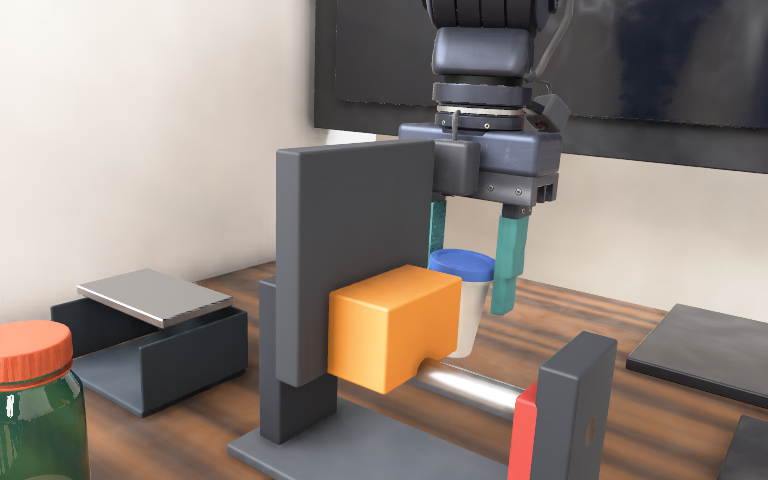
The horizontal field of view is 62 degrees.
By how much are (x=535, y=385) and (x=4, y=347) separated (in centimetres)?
27.8

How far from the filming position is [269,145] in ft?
2.714

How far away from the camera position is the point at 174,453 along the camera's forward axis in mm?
422

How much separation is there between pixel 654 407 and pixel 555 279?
1073 millimetres

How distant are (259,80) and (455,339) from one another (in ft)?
1.683

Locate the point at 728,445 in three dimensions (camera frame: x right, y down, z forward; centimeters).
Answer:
(25.1, 14.9, 46.1)

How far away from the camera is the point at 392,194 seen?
389 mm

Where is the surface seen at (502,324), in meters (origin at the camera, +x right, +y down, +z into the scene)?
(0.126, 0.090, 0.677)

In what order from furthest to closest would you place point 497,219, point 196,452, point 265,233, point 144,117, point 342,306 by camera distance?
1. point 497,219
2. point 265,233
3. point 144,117
4. point 196,452
5. point 342,306

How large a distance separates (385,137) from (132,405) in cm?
140.1

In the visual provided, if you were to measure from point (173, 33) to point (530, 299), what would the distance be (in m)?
0.505

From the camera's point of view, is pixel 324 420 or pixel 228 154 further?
pixel 228 154

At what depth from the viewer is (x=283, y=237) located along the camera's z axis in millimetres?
334

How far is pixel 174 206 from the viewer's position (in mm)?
725

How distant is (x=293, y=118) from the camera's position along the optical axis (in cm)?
85.4

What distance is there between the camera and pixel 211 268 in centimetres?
78.5

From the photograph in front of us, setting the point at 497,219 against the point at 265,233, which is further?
the point at 497,219

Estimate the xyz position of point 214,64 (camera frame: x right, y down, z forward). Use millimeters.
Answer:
(-196, -203, 735)

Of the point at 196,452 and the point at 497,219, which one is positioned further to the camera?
the point at 497,219

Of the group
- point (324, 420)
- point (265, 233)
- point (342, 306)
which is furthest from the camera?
point (265, 233)

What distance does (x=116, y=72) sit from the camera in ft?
2.102

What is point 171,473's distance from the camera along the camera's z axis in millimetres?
401

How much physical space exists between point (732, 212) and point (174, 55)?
3.744ft
